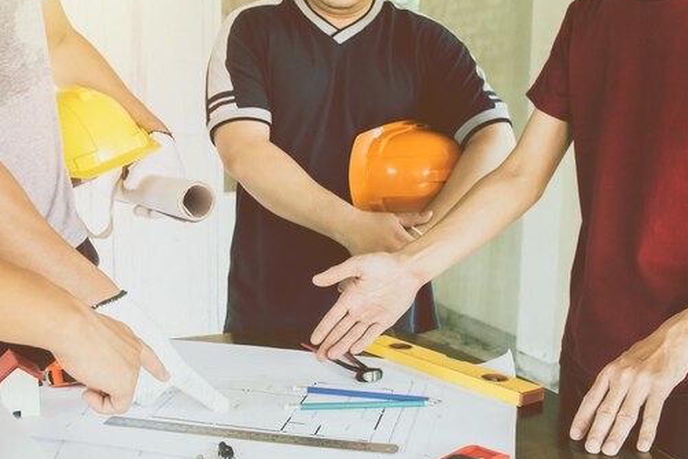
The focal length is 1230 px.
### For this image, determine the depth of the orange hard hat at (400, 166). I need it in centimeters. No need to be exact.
215 centimeters

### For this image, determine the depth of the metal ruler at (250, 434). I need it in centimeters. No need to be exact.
143 centimeters

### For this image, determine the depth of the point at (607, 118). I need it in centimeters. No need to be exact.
175 centimeters

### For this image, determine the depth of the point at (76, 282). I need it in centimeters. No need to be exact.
162 centimeters

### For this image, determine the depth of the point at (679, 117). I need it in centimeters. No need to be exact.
166 centimeters

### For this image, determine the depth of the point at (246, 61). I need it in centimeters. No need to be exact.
229 centimeters

